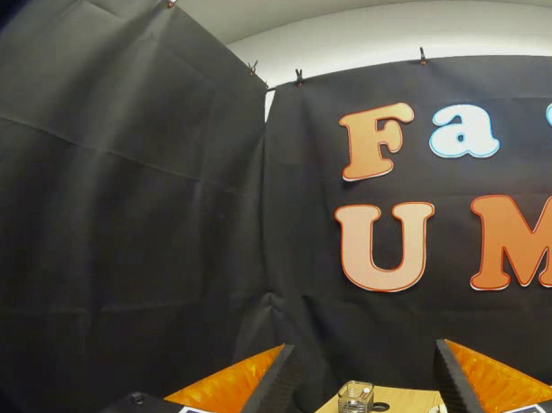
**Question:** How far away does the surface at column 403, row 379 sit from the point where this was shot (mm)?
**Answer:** It's about 679 millimeters away.

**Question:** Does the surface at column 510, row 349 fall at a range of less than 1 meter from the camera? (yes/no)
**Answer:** yes

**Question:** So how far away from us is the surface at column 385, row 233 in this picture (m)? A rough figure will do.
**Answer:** The surface at column 385, row 233 sits about 0.82 meters away.

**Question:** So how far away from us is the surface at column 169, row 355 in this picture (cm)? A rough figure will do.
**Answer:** Around 58 centimeters.

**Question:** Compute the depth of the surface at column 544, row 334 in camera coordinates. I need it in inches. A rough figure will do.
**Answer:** 18 inches.

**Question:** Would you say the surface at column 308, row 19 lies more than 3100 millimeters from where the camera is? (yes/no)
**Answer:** no

